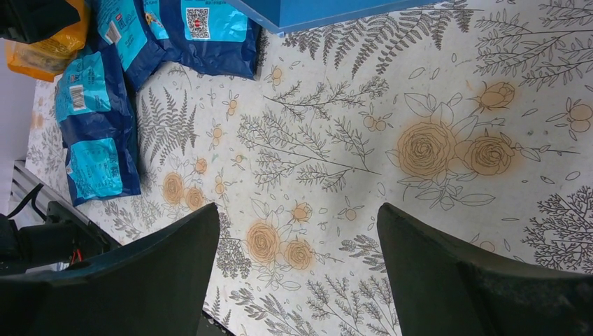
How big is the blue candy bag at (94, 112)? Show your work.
Actual size ≈ 18.6 cm
Endpoints: (84, 55), (110, 198)
Size in pixels = sqrt((110 - 84)^2 + (198 - 55)^2) = 145 px
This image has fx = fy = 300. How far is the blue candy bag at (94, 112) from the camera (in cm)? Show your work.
Distance = focal length * actual size / size in pixels = 300 * 18.6 / 145 = 38.5 cm
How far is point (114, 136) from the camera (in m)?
0.387
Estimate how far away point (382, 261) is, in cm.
23.6
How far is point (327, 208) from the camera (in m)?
0.261
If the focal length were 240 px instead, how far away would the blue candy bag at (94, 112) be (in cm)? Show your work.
Distance = focal length * actual size / size in pixels = 240 * 18.6 / 145 = 30.8 cm
